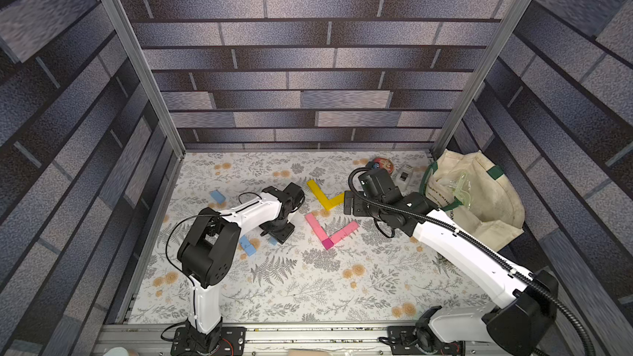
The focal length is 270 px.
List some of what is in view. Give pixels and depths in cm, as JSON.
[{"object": "pink block five", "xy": [312, 221], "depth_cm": 100.2}, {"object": "pink block two", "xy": [338, 236], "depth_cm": 95.9}, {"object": "pink block one", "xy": [349, 228], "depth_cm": 98.3}, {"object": "magenta small cube", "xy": [328, 243], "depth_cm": 94.3}, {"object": "pink block three", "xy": [320, 231], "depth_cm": 97.2}, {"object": "small white box", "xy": [403, 177], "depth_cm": 108.7}]
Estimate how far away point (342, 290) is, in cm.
84.8
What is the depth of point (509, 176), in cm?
84.5
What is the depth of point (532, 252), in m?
0.760
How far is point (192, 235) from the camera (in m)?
0.527
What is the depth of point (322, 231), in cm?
96.8
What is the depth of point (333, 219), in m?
1.013
